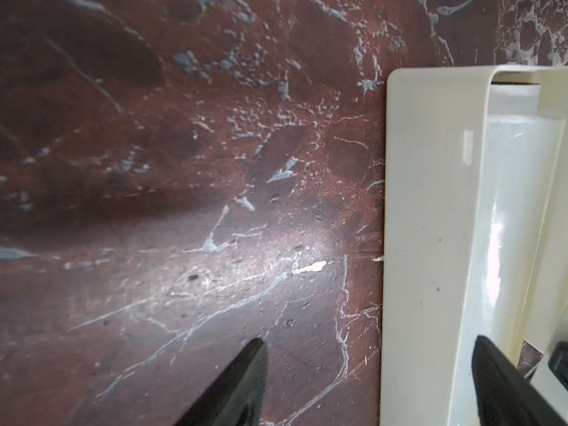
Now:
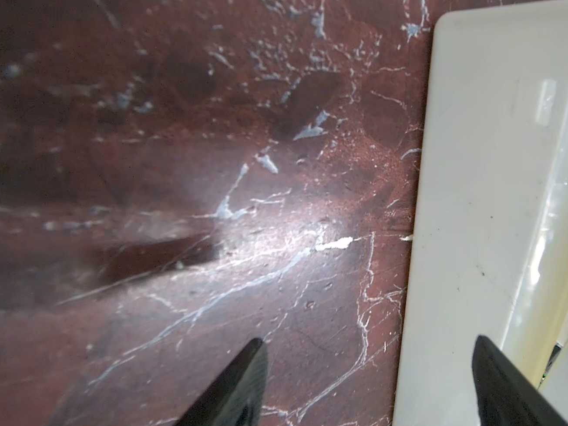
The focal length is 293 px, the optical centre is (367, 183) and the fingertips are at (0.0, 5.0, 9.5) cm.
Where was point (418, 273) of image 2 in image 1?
[389, 291]
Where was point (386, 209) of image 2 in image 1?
[356, 234]
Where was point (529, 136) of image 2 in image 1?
[459, 174]
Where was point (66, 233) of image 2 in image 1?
[80, 271]
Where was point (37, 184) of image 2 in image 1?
[59, 234]
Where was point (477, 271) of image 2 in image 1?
[433, 287]
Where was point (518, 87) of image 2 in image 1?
[449, 134]
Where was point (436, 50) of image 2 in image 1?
[389, 100]
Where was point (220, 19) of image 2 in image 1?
[201, 96]
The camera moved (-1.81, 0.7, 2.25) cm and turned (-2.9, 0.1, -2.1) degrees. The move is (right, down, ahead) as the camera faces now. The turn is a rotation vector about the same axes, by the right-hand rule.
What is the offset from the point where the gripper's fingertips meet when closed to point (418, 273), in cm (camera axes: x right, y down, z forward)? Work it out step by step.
Match in image 1: (389, 291)
Lens distortion: small
Corrected for the turn = (389, 291) rotated by (2.9, -0.1, 2.1) degrees = (384, 275)
Shift in x = 384 - 418 = -34 px
Pixels from centre = 384 - 367 = 17 px
Depth = (focal length · move right - pixels from centre · move ahead) / shift = (293 · (-1.81) - 17 · 2.25) / (-34) = (-530.33 - 38.25) / (-34) = -568.58 / (-34) = 16.7 cm
Right of the camera ≈ 2.9 cm
Down from the camera ≈ 4.8 cm
Offset = (right, down, depth) - fingertips = (2.9, 4.8, 16.7) - (0.0, 5.0, 9.5) = (2.9, -0.2, 7.2) cm
Between the fingers? no
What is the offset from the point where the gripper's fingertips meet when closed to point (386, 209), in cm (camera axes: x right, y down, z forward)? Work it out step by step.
Match in image 1: (356, 234)
Lens distortion: small
Corrected for the turn = (356, 234) rotated by (2.9, -0.1, 2.1) degrees = (354, 218)
Shift in x = 354 - 386 = -32 px
Pixels from centre = 354 - 367 = -13 px
Depth = (focal length · move right - pixels from centre · move ahead) / shift = (293 · (-1.81) - (-13) · 2.25) / (-32) = (-530.33 - (-29.25)) / (-32) = -501.08 / (-32) = 15.7 cm
Right of the camera = (x - centre x) · depth / focal length = (386 - 367) · 15.7 / 293 = 1.0 cm
Down from the camera = (y - centre y) · depth / focal length = (209 - 183) · 15.7 / 293 = 1.4 cm
Offset = (right, down, depth) - fingertips = (1.0, 1.4, 15.7) - (0.0, 5.0, 9.5) = (1.0, -3.6, 6.2) cm
Between the fingers? no
